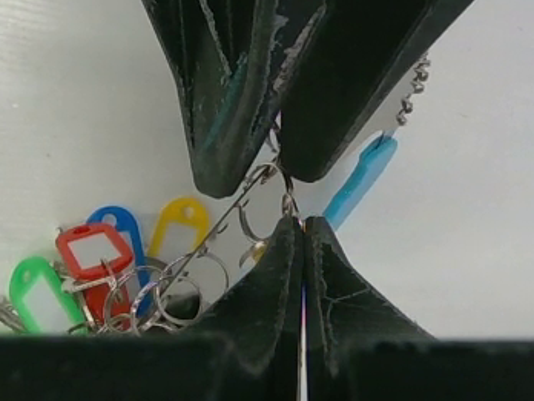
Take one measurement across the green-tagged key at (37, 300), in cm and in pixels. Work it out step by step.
Actual span ≈ 1.8 cm
Edge pixels: (17, 312), (61, 287)
Apparent span = √((61 - 17)² + (312 - 287)²) = 51 px
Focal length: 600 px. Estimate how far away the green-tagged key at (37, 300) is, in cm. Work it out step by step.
Distance from the camera = focal length · actual span / apparent span = 600 · 1.8 / 51 = 21.2 cm
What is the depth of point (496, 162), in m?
0.36
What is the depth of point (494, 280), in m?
0.36
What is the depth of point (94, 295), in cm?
23.3
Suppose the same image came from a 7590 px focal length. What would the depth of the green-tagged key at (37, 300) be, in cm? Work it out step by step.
Distance from the camera = focal length · actual span / apparent span = 7590 · 1.8 / 51 = 267.9 cm
